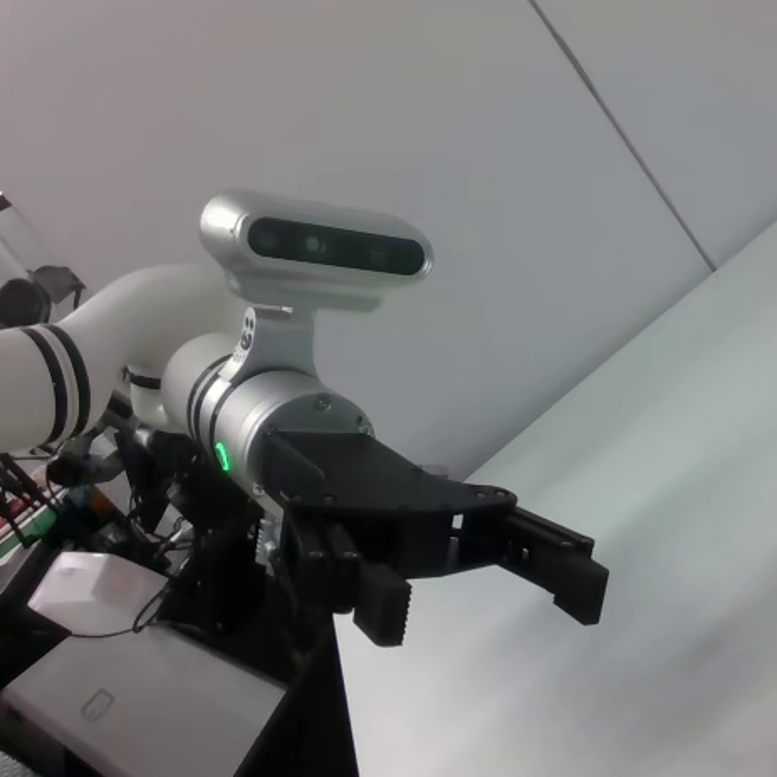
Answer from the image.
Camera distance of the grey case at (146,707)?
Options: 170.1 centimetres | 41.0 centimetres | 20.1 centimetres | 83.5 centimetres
170.1 centimetres
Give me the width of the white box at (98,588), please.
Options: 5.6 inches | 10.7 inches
5.6 inches
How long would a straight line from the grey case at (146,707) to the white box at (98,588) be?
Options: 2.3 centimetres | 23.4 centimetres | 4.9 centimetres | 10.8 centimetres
23.4 centimetres
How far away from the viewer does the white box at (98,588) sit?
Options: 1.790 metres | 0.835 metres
1.790 metres
